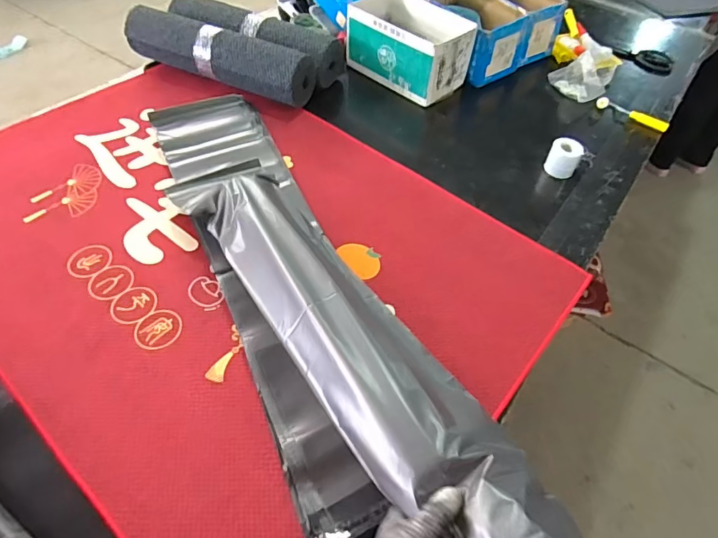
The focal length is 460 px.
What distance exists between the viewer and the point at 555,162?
0.977m

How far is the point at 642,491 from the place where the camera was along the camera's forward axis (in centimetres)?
137.7

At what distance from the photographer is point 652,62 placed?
1225mm

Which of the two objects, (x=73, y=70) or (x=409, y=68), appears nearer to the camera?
(x=409, y=68)

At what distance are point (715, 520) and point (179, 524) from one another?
1485 millimetres

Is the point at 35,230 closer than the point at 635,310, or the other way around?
the point at 35,230

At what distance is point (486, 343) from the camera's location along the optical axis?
0.750 metres

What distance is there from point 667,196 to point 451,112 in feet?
5.027

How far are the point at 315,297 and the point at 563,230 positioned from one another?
0.537 meters

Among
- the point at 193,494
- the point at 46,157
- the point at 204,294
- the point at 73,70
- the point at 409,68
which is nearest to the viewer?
the point at 193,494

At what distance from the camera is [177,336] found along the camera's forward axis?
29.29 inches

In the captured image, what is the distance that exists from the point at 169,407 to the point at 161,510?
0.134 m

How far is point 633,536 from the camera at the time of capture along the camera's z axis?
1.306 metres

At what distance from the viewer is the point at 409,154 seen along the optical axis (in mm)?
1095

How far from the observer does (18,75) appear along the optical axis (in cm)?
221.9

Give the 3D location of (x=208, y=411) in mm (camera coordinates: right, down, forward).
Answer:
(-216, 204, 679)

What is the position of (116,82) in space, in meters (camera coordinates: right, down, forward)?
(-0.574, -0.446, 1.091)

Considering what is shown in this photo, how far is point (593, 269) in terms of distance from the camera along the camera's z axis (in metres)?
1.587

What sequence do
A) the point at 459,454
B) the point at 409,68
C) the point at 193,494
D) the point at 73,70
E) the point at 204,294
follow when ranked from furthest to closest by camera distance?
the point at 73,70
the point at 409,68
the point at 204,294
the point at 193,494
the point at 459,454

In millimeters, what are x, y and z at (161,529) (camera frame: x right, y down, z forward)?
(-242, 319, 588)

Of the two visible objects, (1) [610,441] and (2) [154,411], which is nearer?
(2) [154,411]

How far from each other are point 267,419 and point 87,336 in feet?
1.039

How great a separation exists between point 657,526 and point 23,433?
1.556 metres
